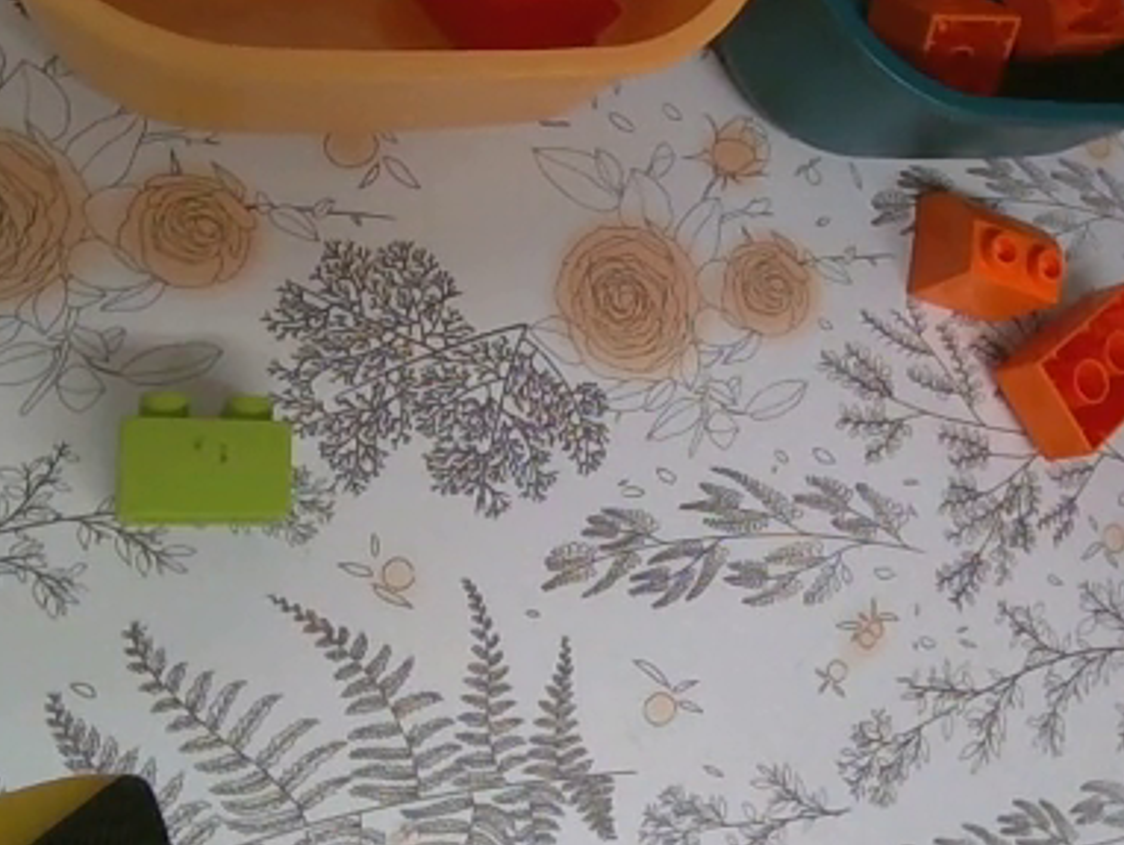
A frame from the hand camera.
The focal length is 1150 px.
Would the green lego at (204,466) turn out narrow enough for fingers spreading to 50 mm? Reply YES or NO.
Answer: YES
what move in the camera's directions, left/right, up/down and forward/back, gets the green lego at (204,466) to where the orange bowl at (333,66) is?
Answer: right 29 mm, up 73 mm, back 14 mm
